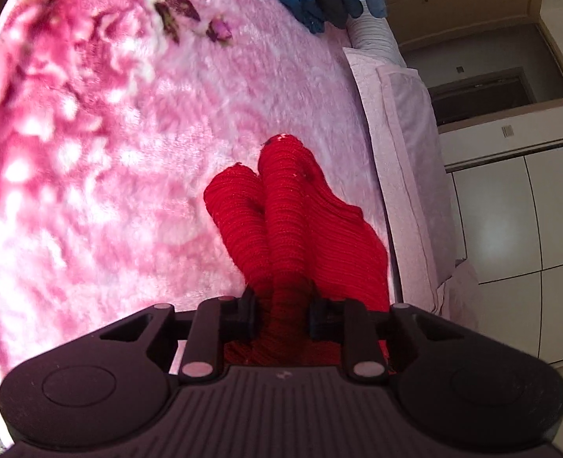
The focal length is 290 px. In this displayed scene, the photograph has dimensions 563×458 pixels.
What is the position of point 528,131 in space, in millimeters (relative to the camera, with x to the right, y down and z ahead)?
(1809, -687, 1507)

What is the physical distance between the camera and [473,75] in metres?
2.437

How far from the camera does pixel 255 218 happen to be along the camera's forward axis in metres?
0.160

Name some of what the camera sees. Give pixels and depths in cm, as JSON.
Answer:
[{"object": "red knitted sweater", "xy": [297, 219], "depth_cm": 15.5}, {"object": "pink fluffy blanket", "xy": [113, 140], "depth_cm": 15.2}, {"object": "pale pink pillow", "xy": [402, 140], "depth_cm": 65.0}]

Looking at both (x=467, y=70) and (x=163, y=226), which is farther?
(x=467, y=70)

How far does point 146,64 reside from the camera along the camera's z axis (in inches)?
6.82

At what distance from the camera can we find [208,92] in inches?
9.20

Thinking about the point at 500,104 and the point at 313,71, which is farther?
the point at 500,104

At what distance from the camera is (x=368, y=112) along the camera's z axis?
66.3 cm

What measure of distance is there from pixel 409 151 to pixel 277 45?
0.434m

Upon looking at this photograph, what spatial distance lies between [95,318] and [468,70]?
3.660m

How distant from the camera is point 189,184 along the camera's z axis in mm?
203

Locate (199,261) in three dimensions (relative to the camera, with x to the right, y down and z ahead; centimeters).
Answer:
(-5.8, 2.3, 20.2)

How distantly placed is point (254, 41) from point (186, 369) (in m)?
0.366

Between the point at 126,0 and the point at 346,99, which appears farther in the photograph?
the point at 346,99

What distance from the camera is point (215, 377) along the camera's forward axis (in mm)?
61

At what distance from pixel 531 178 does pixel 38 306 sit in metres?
2.447

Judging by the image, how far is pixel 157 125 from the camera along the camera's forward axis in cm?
18.2
